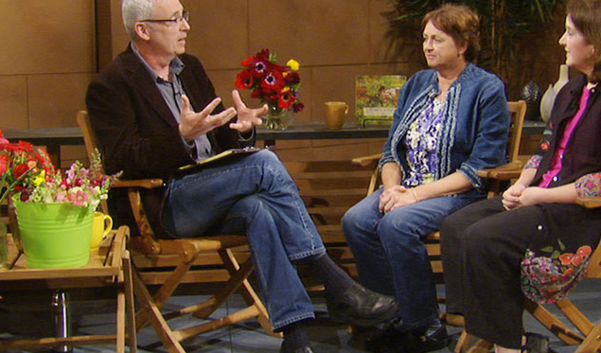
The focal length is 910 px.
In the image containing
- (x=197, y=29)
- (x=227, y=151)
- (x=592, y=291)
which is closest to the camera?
(x=227, y=151)

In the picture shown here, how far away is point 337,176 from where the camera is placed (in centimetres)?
461

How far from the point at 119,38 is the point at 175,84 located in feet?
5.00

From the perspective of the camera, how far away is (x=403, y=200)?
3.69m

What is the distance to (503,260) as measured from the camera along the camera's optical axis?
312cm

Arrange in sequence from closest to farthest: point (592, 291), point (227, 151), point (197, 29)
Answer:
point (227, 151) → point (592, 291) → point (197, 29)

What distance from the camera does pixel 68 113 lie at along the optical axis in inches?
210

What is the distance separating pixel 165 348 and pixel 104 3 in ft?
7.47

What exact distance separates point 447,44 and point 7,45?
2.67 meters

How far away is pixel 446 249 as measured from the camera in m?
3.41

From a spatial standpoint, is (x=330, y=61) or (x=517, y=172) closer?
(x=517, y=172)

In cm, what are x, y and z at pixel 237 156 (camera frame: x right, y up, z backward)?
(-25, 8, -353)

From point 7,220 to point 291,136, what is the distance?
1.38 metres

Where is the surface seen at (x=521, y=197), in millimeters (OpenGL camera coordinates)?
(799, -75, -3278)

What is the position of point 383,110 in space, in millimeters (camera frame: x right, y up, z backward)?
(404, 321, -4406)

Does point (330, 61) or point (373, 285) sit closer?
point (373, 285)

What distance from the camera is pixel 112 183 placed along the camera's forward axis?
327 centimetres

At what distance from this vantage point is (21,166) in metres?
3.17

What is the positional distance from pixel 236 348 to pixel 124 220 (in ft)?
2.31

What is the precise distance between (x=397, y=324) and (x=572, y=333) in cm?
69

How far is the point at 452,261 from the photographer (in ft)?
11.1

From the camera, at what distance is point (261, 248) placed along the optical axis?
3398 mm
